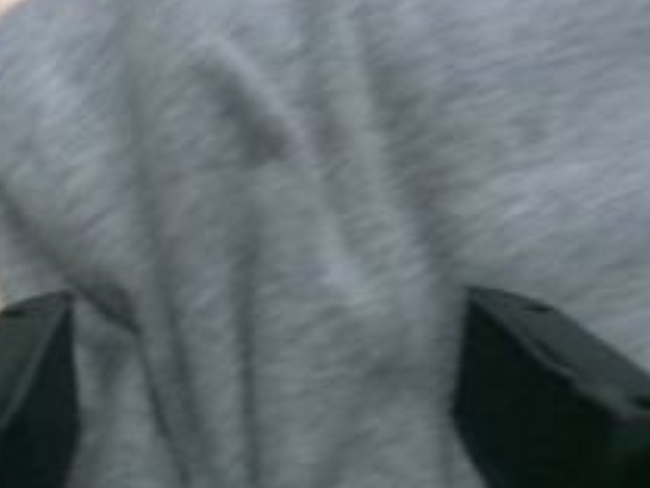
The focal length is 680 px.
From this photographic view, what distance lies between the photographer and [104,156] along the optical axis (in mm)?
109

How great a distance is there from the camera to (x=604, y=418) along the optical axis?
0.07 meters

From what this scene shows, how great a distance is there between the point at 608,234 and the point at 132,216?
71 millimetres

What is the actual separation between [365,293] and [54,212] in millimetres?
50

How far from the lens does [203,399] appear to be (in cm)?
9.2

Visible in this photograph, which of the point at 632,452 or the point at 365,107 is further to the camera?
the point at 365,107

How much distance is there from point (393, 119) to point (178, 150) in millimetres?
35

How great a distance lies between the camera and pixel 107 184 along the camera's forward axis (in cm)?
10.6

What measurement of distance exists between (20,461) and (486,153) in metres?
0.08

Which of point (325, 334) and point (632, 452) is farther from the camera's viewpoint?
point (325, 334)

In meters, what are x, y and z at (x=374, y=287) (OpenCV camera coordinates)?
(0.007, 0.006, 0.101)

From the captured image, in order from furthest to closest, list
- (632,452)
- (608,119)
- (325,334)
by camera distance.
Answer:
(608,119) → (325,334) → (632,452)

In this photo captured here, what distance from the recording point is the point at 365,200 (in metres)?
0.11

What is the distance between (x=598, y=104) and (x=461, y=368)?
5.0cm

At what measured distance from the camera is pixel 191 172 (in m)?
0.10

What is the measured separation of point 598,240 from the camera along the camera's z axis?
0.11 m

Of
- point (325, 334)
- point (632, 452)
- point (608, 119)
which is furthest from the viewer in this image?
point (608, 119)

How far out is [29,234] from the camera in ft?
0.34

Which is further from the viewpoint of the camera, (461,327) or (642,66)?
(642,66)

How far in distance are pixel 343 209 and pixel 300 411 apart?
0.106 ft

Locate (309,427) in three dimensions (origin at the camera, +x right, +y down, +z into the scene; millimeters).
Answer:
(-2, 25, 91)

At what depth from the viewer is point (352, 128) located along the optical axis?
0.11m

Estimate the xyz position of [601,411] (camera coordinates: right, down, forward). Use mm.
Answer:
(28, 17, 72)
